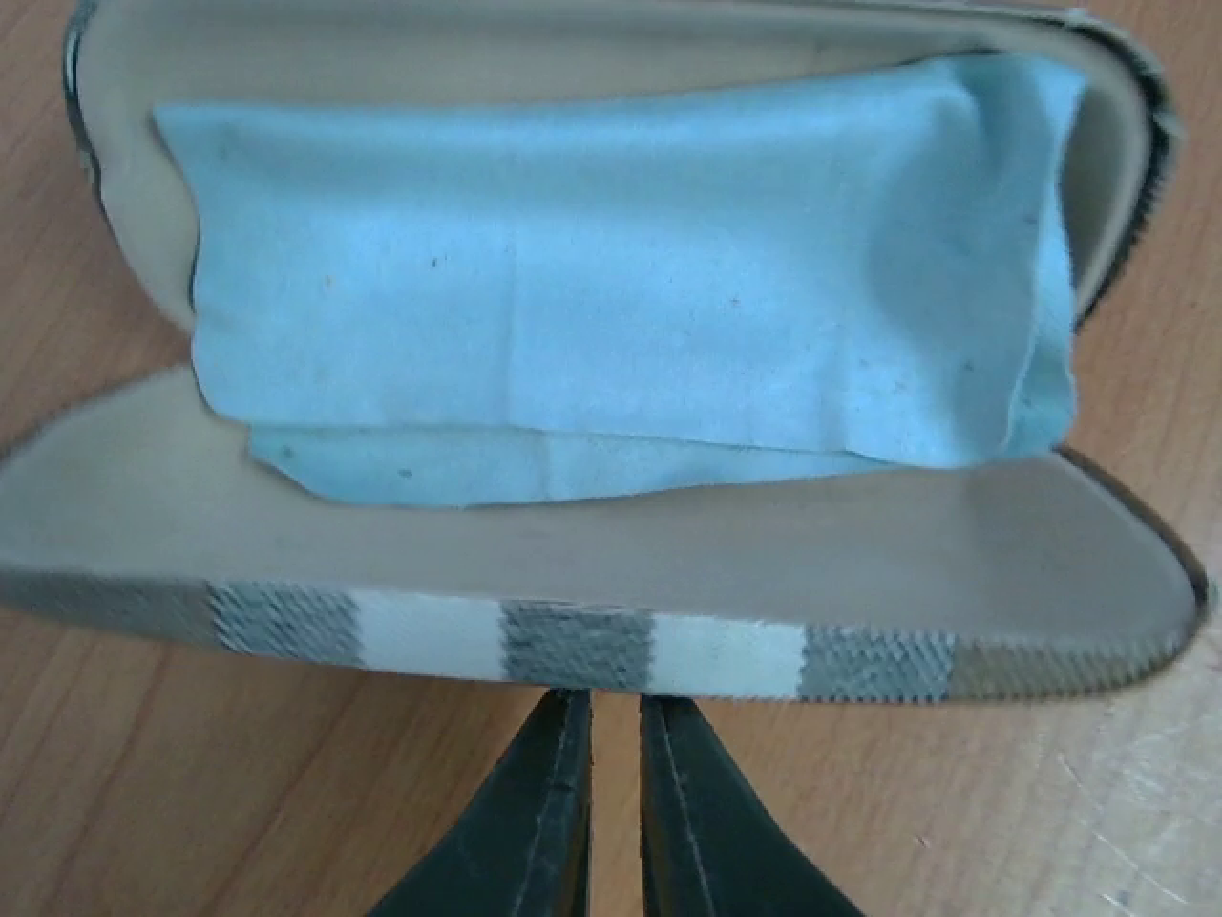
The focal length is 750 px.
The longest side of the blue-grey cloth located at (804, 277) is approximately 0.133 meters.
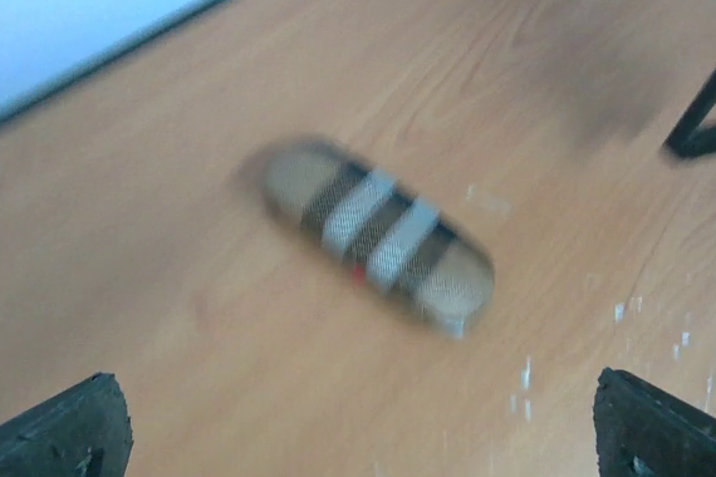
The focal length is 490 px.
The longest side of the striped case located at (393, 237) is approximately 0.172 meters.
